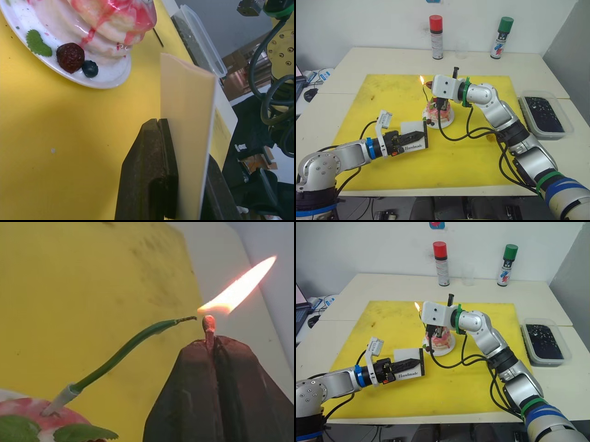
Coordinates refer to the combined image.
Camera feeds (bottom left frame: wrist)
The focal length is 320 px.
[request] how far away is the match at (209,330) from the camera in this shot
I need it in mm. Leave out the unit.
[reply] 104
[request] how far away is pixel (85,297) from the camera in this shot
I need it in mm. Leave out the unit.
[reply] 299
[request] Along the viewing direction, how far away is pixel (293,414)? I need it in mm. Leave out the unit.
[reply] 65
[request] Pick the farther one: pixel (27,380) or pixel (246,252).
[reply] pixel (246,252)
